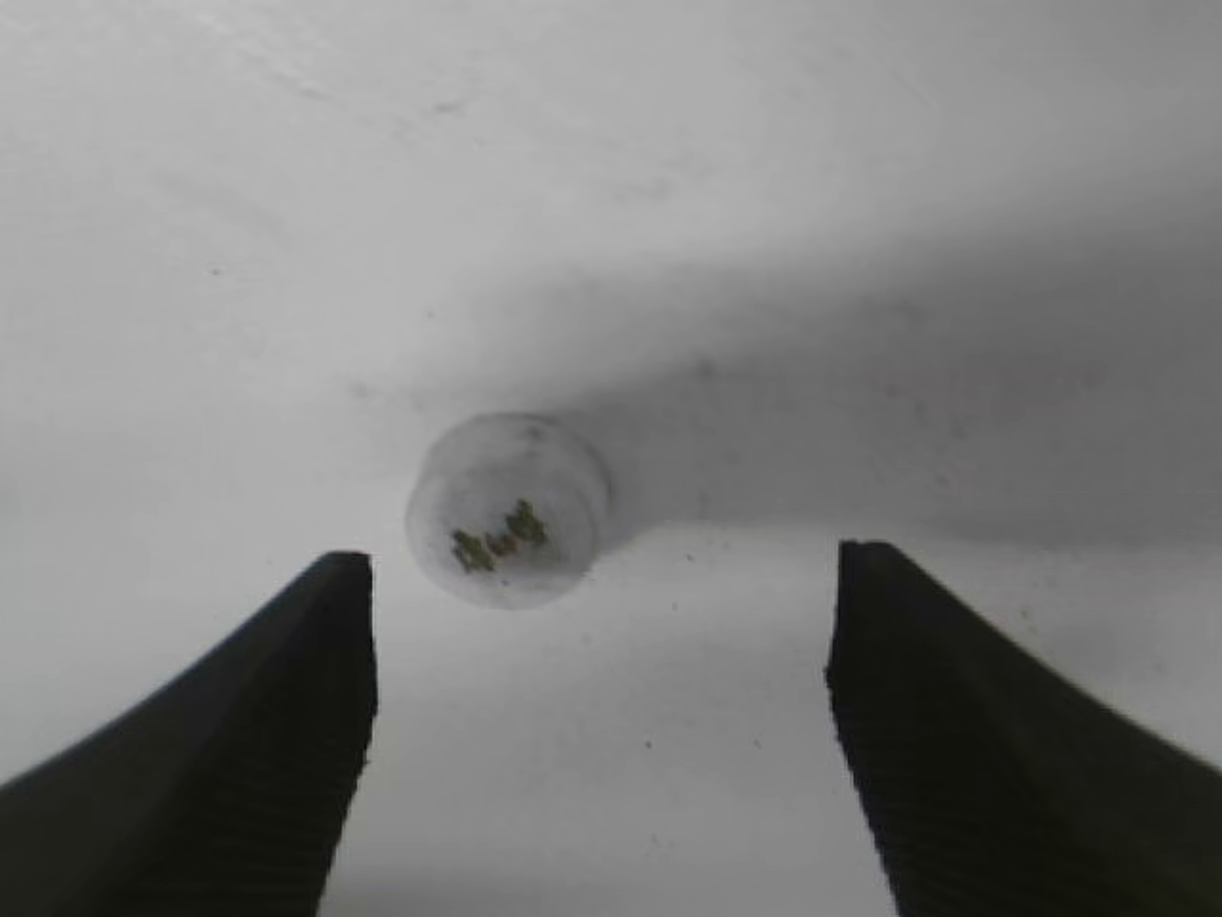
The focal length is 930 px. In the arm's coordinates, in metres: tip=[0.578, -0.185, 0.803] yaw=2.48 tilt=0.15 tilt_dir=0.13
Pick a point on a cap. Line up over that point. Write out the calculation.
Cap: at (510, 511)
Spot straight below the gripper: (623, 480)
Error right in the image ≈ -0.018 m
Error up in the image ≈ -0.006 m
Image right, in the arm's axes = (cos(yaw), sin(yaw)) = (cos(2.48), sin(2.48)) = (-0.789, 0.614)
Image up, in the arm's axes = (-sin(yaw), cos(yaw)) = (-0.614, -0.789)
Move = error right × image right + error up × image up = -0.018 × (-0.789, 0.614) + (-0.006) × (-0.614, -0.789) = (0.018, -0.006) m
Goal = tip + move = (0.578, -0.185) + (0.018, -0.006) = (0.596, -0.191) m
Length of the move = √(0.018² + (-0.006)²) = 0.019 m
Lined up to begin with (within 0.02 m)? 0.019 < 0.02, so yes
